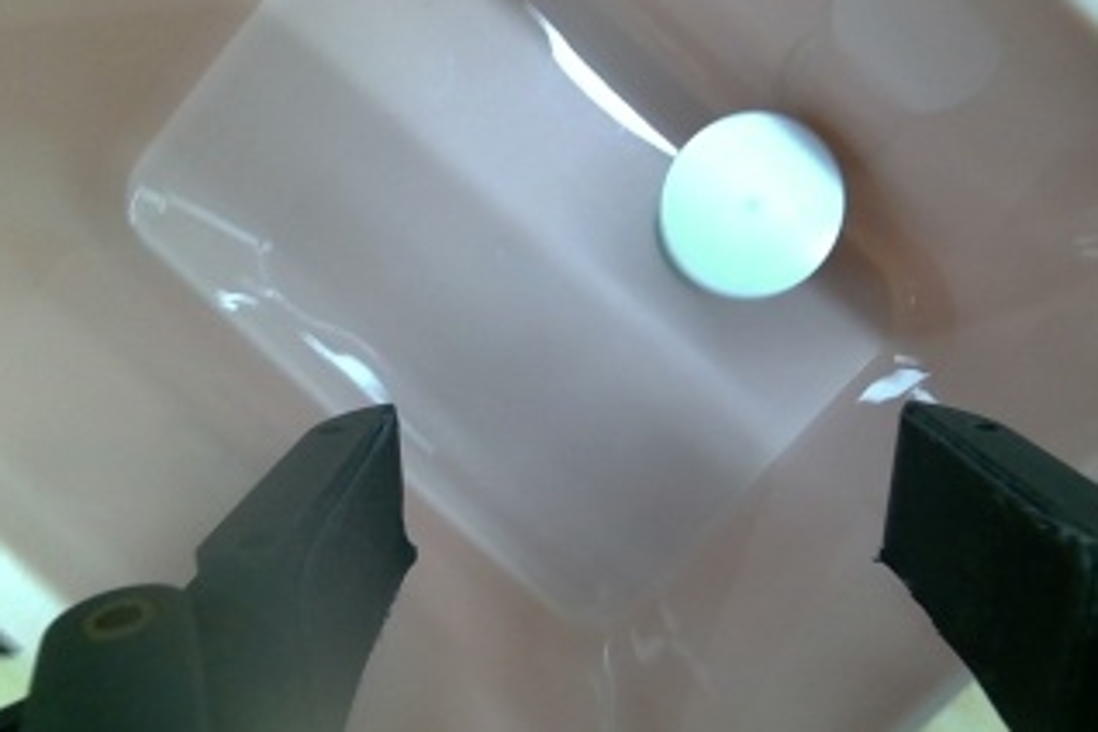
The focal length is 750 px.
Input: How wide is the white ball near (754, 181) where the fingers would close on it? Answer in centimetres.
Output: 4.0 cm
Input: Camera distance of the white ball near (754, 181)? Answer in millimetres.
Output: 165 mm
